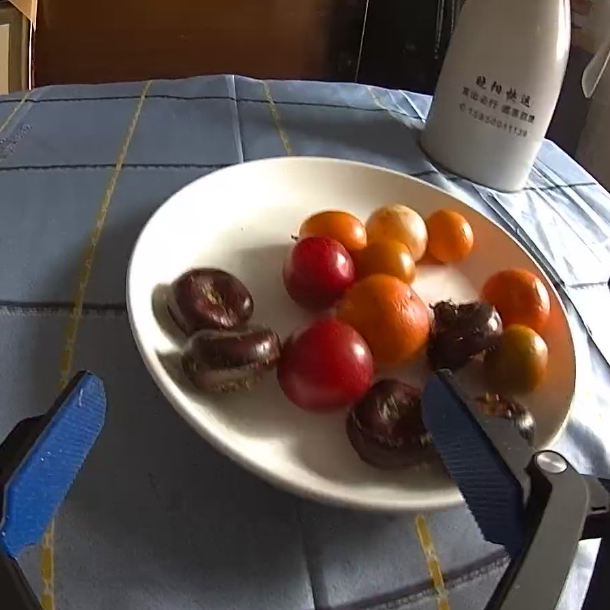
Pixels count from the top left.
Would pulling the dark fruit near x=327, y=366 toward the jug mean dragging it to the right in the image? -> Yes
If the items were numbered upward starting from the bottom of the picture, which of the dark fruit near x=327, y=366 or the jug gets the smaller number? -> The dark fruit
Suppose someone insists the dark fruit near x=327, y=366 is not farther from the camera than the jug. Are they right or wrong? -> Right
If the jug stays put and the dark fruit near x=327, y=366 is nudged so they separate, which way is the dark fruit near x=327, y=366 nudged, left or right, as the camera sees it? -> Left
